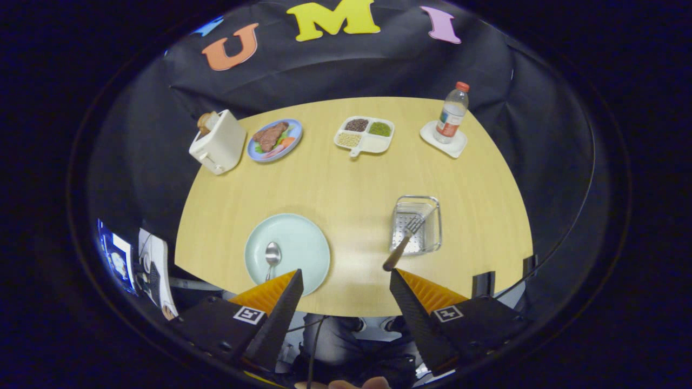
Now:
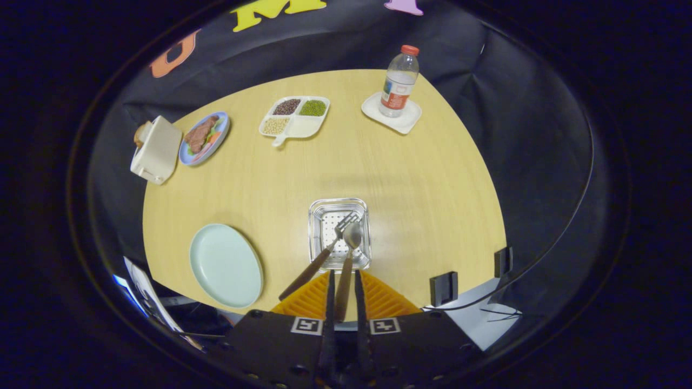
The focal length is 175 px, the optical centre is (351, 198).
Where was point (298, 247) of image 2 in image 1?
[367, 242]
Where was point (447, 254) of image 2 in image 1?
[487, 257]
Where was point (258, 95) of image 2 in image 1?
[325, 111]
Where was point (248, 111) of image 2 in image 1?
[319, 123]
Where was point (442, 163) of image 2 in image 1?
[483, 183]
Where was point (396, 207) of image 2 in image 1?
[449, 215]
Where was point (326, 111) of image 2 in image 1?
[392, 133]
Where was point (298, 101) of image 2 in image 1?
[366, 122]
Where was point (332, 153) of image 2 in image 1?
[400, 168]
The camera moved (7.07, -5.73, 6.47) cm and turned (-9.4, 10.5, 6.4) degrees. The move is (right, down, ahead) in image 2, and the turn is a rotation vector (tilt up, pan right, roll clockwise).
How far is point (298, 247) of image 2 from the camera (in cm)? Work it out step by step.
Same point in image 1: (367, 242)
Lens distortion: too large to triangulate
Depth ≈ 29.0 cm
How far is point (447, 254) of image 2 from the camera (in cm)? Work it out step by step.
Same point in image 1: (487, 257)
Lens distortion: too large to triangulate
Depth ≈ 28.2 cm
